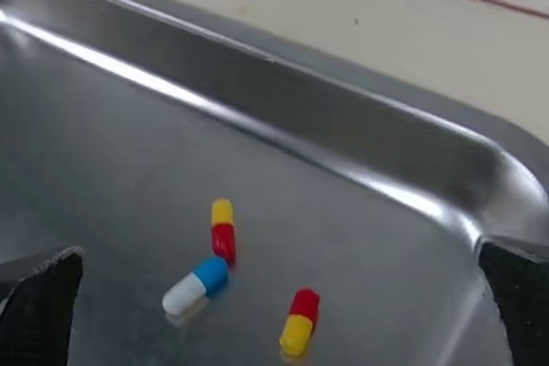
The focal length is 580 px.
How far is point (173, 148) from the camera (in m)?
0.209
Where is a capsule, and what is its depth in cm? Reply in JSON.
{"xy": [213, 274], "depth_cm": 16.9}
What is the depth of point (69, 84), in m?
0.240
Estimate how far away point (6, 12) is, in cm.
27.1
